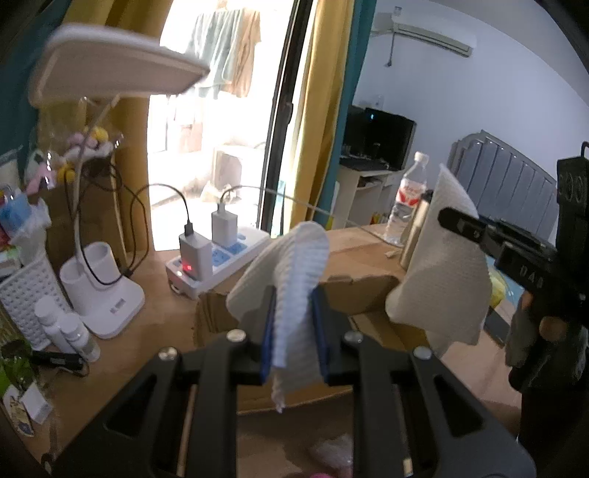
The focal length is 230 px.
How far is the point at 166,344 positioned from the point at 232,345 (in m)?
0.211

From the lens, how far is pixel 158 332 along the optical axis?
0.741 feet

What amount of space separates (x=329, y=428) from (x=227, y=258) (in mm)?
272

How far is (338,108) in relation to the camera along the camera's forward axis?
916 millimetres

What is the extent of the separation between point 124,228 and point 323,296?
0.423 meters

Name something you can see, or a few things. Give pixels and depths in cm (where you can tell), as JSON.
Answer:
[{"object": "open cardboard box", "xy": [361, 290], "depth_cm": 28.1}, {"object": "white desk lamp", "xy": [107, 298], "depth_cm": 21.7}, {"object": "pink plush", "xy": [320, 475]}, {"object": "white waffle-textured cloth", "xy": [294, 265], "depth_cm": 11.7}, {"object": "white basket", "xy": [26, 290]}, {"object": "power strip", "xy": [220, 257], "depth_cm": 33.4}]

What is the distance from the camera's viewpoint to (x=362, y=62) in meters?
1.200

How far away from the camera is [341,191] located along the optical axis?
4.198 feet

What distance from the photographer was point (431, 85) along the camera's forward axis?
1.398 metres

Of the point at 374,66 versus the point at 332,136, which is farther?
the point at 374,66

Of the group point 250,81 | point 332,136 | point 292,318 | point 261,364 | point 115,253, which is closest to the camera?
point 261,364

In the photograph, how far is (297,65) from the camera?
35.12 inches

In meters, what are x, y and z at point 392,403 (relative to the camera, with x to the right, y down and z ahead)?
(0.028, 0.046, 0.045)

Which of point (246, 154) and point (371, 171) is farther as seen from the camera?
point (246, 154)

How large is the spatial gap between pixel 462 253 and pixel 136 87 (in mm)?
294

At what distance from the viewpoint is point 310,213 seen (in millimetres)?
1117

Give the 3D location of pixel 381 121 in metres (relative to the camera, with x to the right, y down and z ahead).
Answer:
(0.723, -0.955, 1.569)

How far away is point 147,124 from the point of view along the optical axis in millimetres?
310
